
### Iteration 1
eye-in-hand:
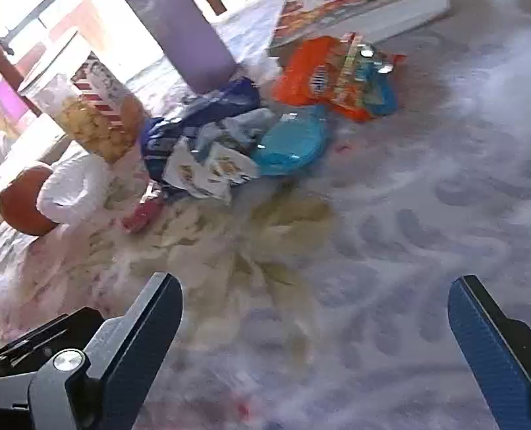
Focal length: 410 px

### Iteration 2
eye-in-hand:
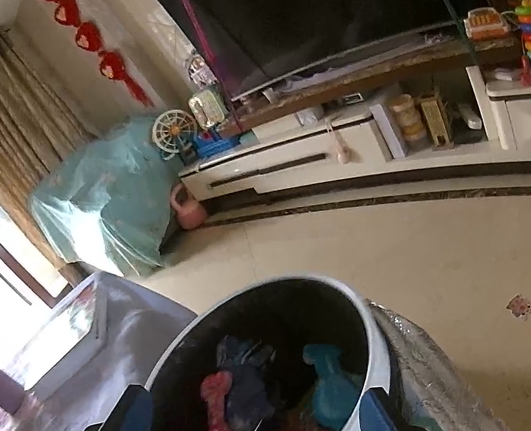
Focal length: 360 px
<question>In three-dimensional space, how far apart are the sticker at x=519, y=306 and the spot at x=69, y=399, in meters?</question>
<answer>0.852 m</answer>
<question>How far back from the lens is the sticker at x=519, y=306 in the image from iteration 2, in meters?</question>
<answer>0.614 m</answer>
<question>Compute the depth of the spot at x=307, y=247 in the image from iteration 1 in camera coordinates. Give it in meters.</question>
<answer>0.198 m</answer>
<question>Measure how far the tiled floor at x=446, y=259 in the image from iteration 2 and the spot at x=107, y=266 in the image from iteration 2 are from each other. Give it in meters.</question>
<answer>1.700 m</answer>
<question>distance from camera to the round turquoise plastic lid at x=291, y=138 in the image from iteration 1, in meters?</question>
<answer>0.246 m</answer>
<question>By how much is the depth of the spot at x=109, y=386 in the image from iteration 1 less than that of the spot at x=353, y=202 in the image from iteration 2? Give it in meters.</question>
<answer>1.246 m</answer>
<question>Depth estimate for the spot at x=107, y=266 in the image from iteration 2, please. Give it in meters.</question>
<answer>1.857 m</answer>
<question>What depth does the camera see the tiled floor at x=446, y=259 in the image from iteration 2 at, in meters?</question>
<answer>0.852 m</answer>
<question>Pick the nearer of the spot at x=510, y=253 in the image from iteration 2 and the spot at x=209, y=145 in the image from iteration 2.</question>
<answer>the spot at x=510, y=253 in the image from iteration 2</answer>
